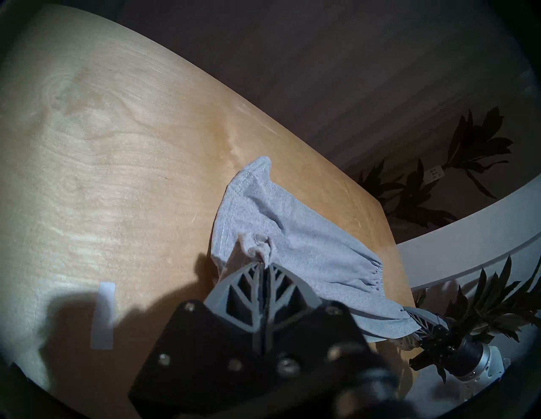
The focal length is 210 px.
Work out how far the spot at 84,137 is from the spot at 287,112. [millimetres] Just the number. 991
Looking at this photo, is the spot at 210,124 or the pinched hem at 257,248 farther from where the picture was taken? spot at 210,124
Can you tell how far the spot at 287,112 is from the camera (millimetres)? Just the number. 1010
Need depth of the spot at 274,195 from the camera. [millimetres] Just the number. 280
